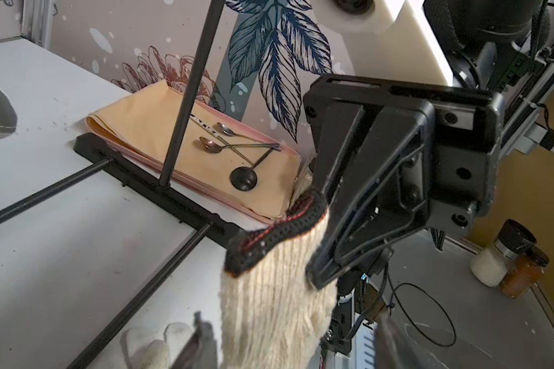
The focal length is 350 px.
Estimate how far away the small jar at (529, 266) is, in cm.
69.4
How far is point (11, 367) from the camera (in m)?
0.306
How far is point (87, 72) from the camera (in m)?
0.747
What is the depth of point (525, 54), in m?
0.247
